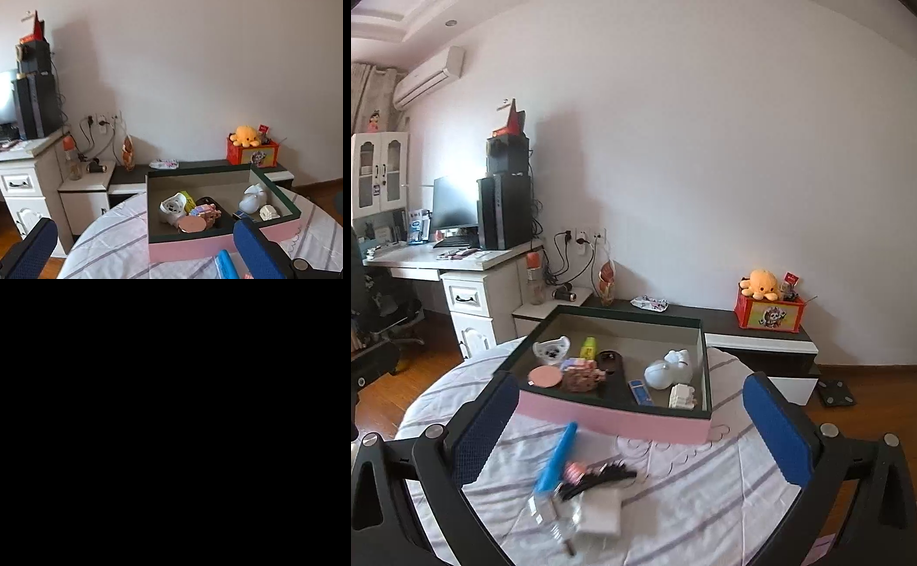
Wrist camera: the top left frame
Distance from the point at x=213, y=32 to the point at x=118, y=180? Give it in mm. 1145 mm
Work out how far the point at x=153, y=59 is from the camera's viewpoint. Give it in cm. 130.3 cm
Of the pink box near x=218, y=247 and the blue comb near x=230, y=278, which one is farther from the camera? The pink box
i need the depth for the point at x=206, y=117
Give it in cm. 143.4 cm
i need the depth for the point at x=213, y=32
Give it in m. 1.298 m
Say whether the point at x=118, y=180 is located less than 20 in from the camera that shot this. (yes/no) No
